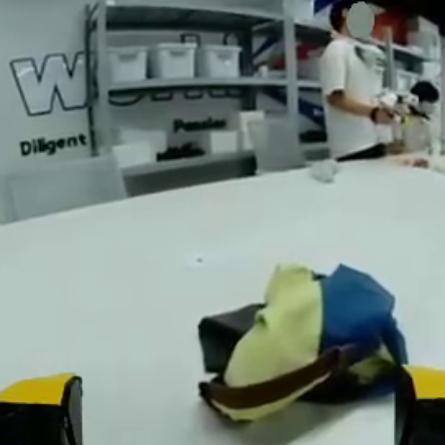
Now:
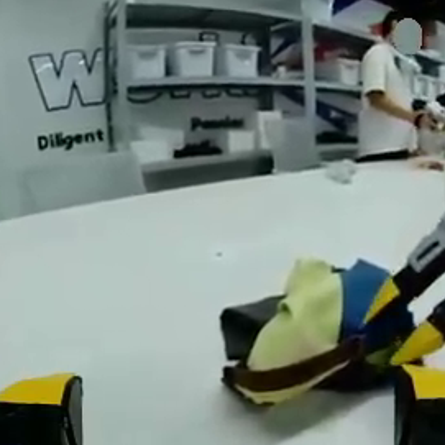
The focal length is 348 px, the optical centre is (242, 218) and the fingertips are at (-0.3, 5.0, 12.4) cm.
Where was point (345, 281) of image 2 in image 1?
[326, 288]
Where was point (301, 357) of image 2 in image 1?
[279, 371]
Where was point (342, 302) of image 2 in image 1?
[322, 311]
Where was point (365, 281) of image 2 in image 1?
[346, 288]
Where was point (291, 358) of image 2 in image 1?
[269, 373]
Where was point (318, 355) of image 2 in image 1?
[296, 369]
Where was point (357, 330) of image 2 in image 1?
[337, 341]
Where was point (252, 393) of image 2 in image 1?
[228, 409]
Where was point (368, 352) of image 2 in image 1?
[351, 362]
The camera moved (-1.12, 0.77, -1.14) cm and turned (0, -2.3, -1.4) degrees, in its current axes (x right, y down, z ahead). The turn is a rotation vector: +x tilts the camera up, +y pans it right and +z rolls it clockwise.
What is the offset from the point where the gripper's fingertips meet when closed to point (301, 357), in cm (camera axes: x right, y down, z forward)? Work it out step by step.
In image 1: (279, 371)
Lens distortion: too large to triangulate
Depth by eye ≈ 26.6 cm
Right of the camera ≈ 4.8 cm
Down from the camera ≈ 11.3 cm
From the fingertips = (right, down, depth) − fingertips = (4.8, 11.3, 26.6) − (-0.3, 5.0, 12.4) = (5.1, 6.3, 14.2) cm
Between the fingers? no
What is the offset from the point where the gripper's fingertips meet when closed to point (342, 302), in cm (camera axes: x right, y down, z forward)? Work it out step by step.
In image 1: (322, 311)
Lens distortion: small
Without the rotation = (322, 311) rotated by (0, 2.3, 1.4) degrees = (335, 314)
Shift in y = 314 − 302 = 12 px
Pixels from centre = 314 − 218 = 96 px
Depth = (focal length × move down − pixels from centre × move ahead) / shift = (348 × 0.77 − 96 × (-1.14)) / 12 = (267.96 − (-109.44)) / 12 = 377.4 / 12 = 31.4 cm
Right of the camera ≈ 9.5 cm
Down from the camera ≈ 8.0 cm
From the fingertips = (right, down, depth) − fingertips = (9.5, 8.0, 31.4) − (-0.3, 5.0, 12.4) = (9.8, 3.0, 19.0) cm
Between the fingers? no
